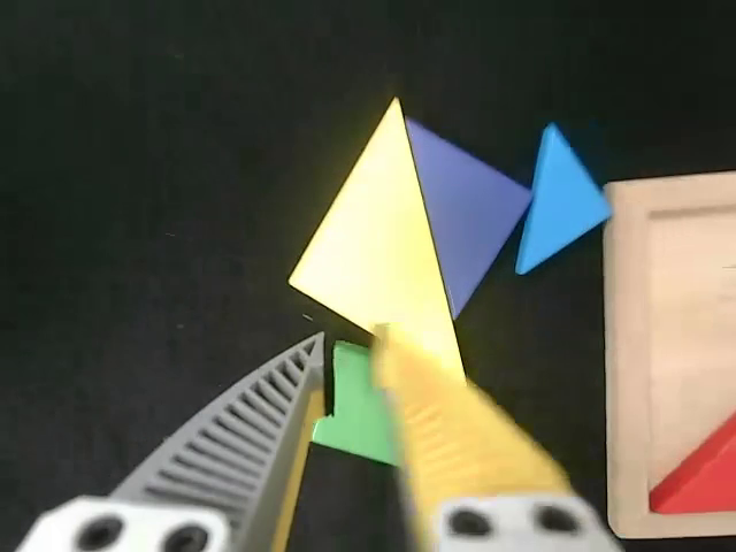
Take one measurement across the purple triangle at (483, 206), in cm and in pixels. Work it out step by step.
Actual size ≈ 3.2 cm
Edges: (429, 219), (530, 195)
Size in pixels = √((530 − 429)² + (219 − 195)²) = 104 px
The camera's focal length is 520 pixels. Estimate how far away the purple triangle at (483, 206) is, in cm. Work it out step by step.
Depth = focal length × actual size ÷ size in pixels = 520 × 3.2 ÷ 104 = 16.0 cm
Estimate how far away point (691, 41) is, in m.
0.162
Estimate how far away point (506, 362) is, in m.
0.178
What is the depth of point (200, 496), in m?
0.080
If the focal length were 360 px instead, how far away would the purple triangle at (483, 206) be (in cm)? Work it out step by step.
Depth = focal length × actual size ÷ size in pixels = 360 × 3.2 ÷ 104 = 11.1 cm
